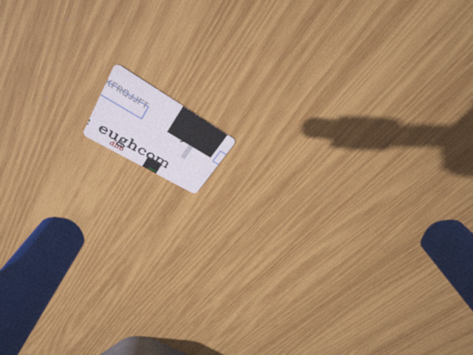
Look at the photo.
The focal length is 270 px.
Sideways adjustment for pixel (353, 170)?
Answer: 8.4 cm right
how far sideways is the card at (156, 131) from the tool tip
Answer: 5.6 cm left
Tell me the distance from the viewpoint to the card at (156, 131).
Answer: approx. 18.0 cm
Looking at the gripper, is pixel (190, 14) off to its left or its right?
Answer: left
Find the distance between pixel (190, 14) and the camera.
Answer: approx. 14.7 cm
